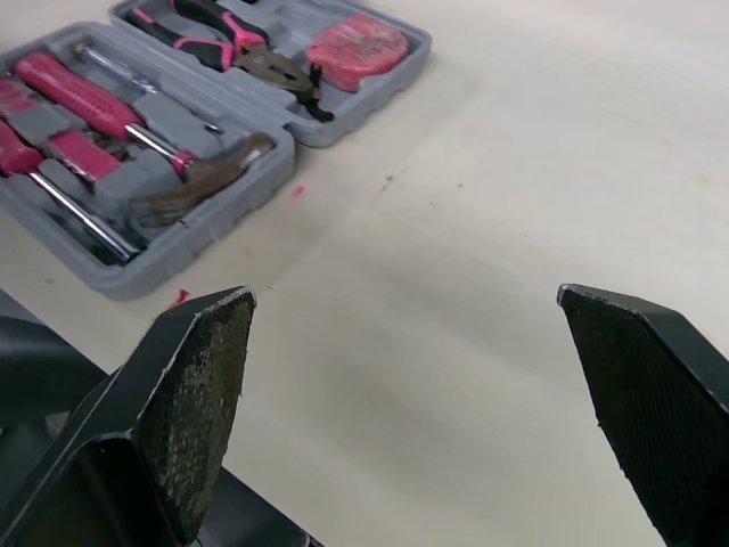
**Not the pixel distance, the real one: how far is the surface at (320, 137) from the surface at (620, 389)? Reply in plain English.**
A string stretched from the surface at (320, 137) to the surface at (620, 389) would measure 20 cm.

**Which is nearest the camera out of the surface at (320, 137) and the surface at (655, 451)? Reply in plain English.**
Between the surface at (655, 451) and the surface at (320, 137), the nearer to the camera turns out to be the surface at (655, 451).

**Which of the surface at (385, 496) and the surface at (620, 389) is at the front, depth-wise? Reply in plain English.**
Of the surface at (385, 496) and the surface at (620, 389), the lower depth value goes to the surface at (620, 389).

